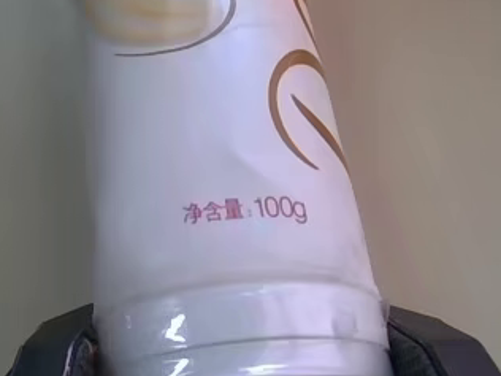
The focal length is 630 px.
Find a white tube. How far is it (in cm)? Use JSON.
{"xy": [241, 321], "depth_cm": 7.5}
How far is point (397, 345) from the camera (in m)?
0.082
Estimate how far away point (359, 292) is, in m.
0.082
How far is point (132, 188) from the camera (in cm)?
8.8
